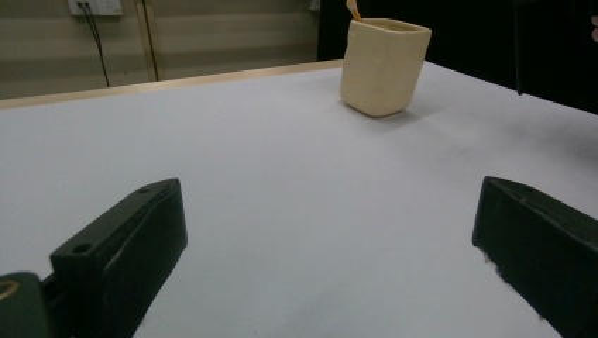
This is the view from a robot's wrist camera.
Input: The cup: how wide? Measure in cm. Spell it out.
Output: ten centimetres
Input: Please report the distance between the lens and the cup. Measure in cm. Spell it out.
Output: thirty-five centimetres
